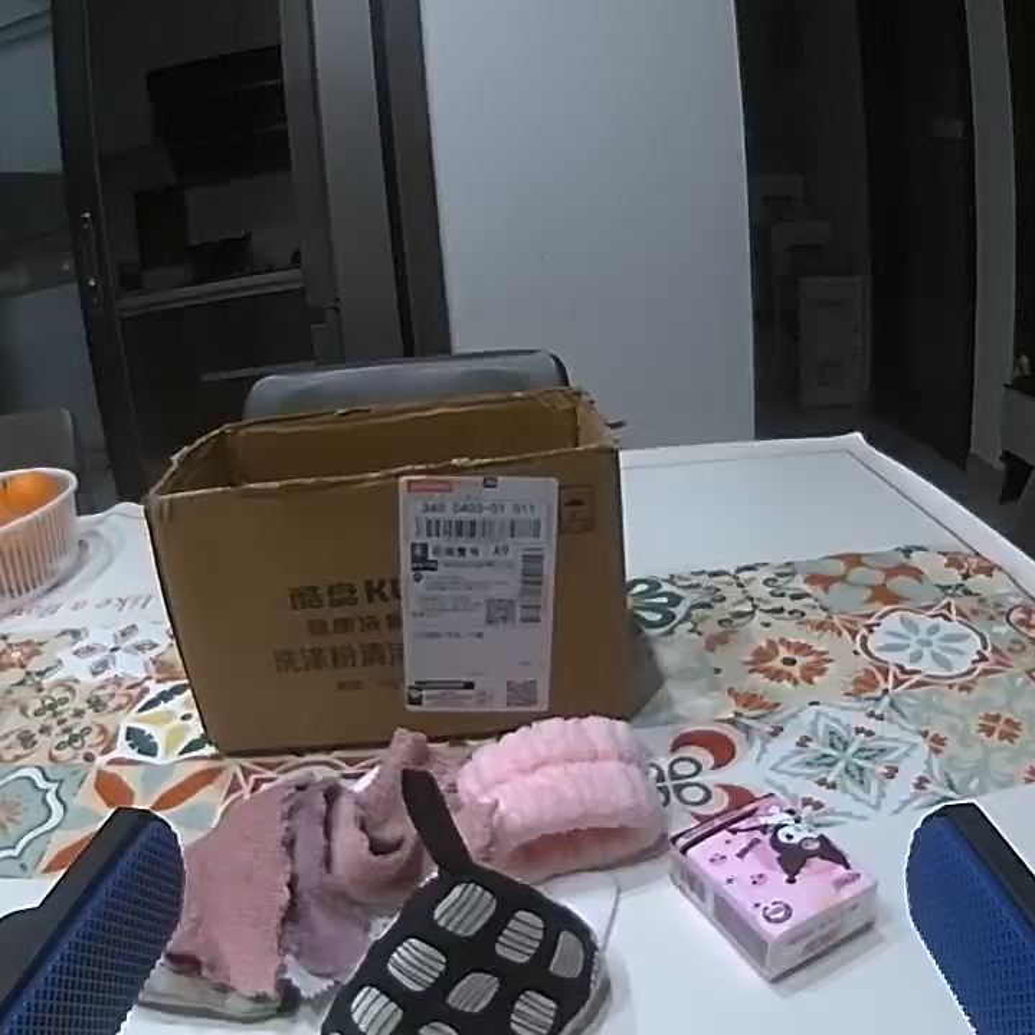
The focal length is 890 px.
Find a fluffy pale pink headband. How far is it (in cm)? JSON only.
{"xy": [560, 808], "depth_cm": 34.4}
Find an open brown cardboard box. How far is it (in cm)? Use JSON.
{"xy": [387, 599], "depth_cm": 42.9}
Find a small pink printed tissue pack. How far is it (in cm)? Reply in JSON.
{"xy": [772, 894], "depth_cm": 30.6}
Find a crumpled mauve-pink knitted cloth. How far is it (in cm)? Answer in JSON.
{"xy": [258, 901], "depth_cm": 31.7}
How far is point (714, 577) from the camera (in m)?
0.628
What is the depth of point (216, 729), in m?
0.453
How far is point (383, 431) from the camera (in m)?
0.541
